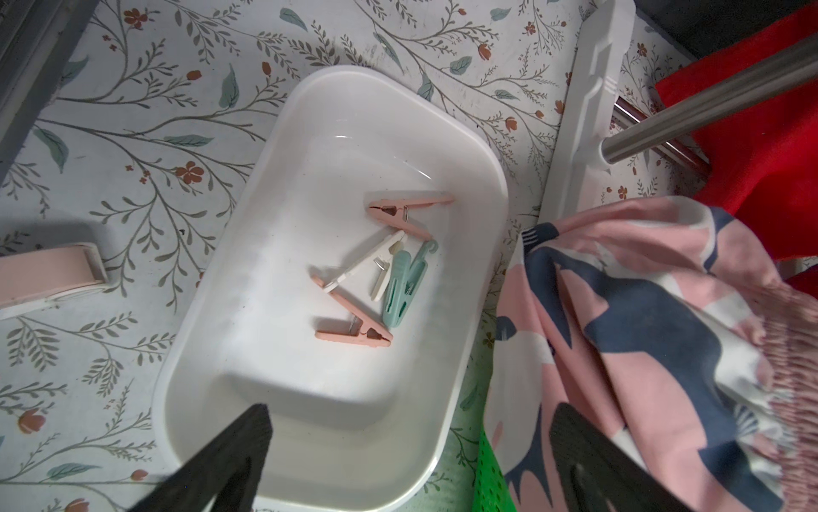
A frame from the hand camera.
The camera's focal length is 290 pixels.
Q: What lateral direction should the gripper take to retreat from the pink clothespin at (x=390, y=210)?
A: Right
Q: Would the white tray at (x=362, y=143) be close enough for the gripper fingertips to reach if they can move at most 500 mm in a straight line?
A: Yes
Q: In this photo, is the gripper on the left or the right side of the white clothespin at (x=379, y=257)?
A: Right
Q: If the robot picked up the white tray at (x=362, y=143) and carried it over to the white clothespin at (x=379, y=257), would it move up or down in the image?
A: Down
